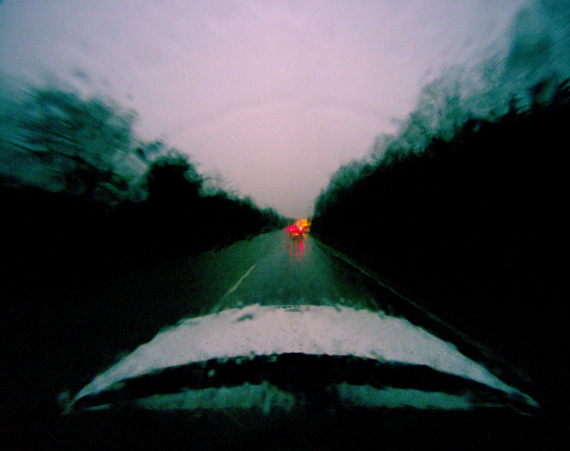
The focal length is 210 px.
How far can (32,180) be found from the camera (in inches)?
355

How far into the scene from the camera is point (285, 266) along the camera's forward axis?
7.70 m

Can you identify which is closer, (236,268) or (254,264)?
(236,268)

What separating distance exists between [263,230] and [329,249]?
32.2m

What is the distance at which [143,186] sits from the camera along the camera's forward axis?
16.4 m

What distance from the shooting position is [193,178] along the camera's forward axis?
20742 mm

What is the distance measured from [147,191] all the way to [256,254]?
10.1 meters

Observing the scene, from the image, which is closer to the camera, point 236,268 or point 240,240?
point 236,268

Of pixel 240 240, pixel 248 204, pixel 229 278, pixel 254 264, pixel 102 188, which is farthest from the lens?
pixel 248 204

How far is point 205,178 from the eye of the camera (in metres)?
26.9

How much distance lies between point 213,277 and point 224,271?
66 cm

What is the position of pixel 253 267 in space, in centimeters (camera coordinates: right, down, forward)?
(-130, 159, 785)

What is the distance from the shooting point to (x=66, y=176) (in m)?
9.82

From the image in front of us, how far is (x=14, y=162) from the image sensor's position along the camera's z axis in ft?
26.5

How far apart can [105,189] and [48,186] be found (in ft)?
7.60

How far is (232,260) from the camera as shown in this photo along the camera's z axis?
9467mm

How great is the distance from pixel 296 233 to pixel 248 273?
60.6ft

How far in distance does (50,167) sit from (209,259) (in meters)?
8.65

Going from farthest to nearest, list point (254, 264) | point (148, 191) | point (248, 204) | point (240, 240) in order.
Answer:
point (248, 204) → point (240, 240) → point (148, 191) → point (254, 264)

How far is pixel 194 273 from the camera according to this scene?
706 cm

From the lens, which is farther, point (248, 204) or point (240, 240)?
point (248, 204)

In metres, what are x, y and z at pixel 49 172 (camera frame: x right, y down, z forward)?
(-10.38, -2.19, 9.25)

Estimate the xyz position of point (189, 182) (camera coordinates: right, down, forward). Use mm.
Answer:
(-9599, -3982, 20524)
